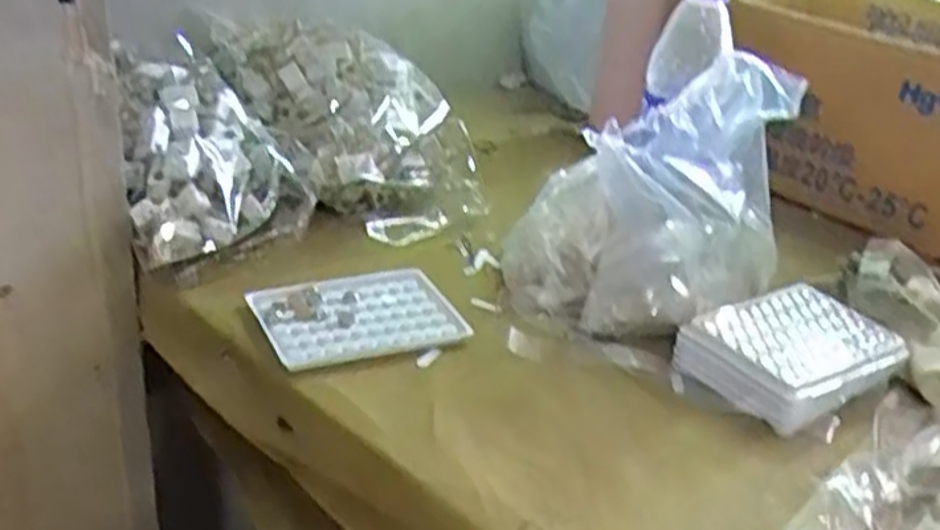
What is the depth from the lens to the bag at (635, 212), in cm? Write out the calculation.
Opposite edges: (502, 245), (775, 243)
Actual size parallel to the image plane: about 20.0 cm
Apparent size = sqrt((775 - 502)^2 + (245 - 243)^2) = 273 px
Focal length: about 940 px
Distance from the camera = focal length * actual size / apparent size = 940 * 20.0 / 273 = 68.9 cm
